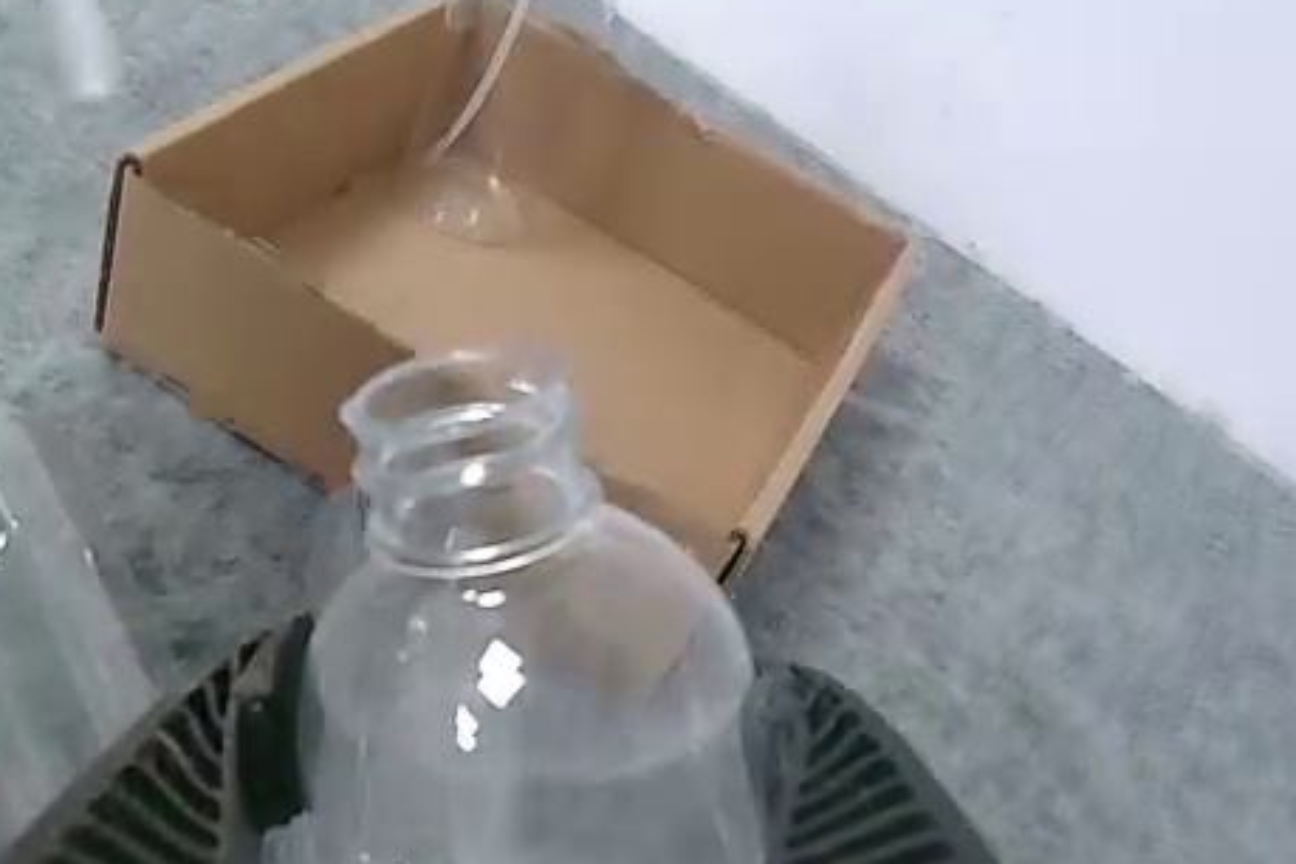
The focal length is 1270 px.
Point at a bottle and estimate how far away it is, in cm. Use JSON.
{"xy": [535, 806], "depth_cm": 11.6}
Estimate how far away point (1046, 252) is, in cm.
44.6
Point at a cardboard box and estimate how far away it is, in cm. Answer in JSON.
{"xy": [710, 292], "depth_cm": 38.6}
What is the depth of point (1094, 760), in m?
0.304
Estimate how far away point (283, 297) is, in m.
0.256
